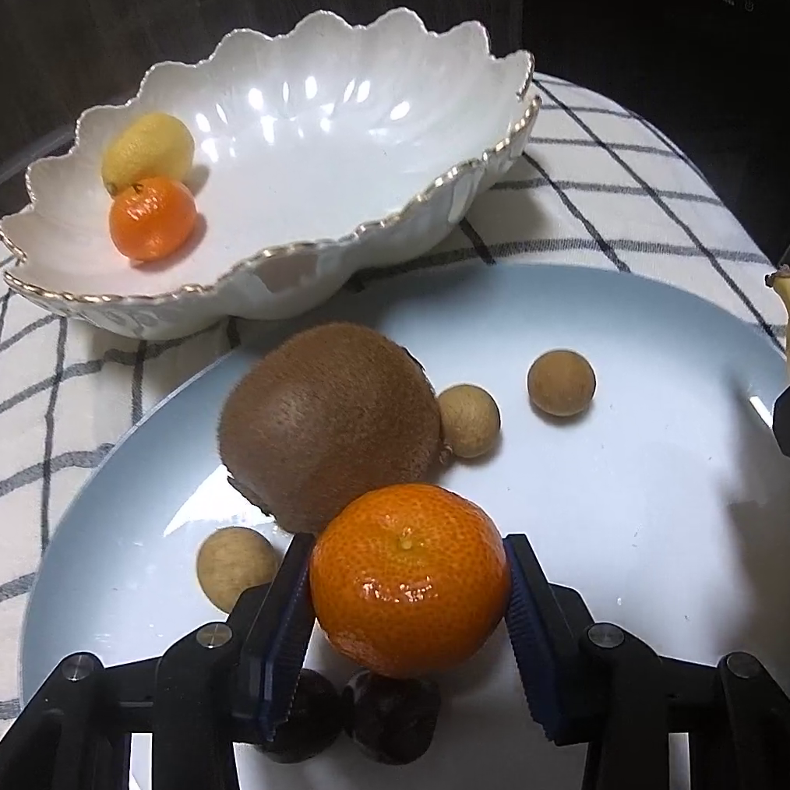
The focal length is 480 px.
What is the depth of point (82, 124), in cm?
21.5
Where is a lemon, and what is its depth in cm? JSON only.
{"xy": [156, 146], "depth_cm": 20.4}
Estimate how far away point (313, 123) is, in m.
0.272
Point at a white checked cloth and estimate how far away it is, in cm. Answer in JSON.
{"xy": [18, 399], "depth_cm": 19.5}
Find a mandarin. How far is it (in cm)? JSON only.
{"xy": [407, 571], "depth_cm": 9.2}
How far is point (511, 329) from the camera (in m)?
0.177
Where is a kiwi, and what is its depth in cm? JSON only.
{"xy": [334, 417], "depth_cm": 11.7}
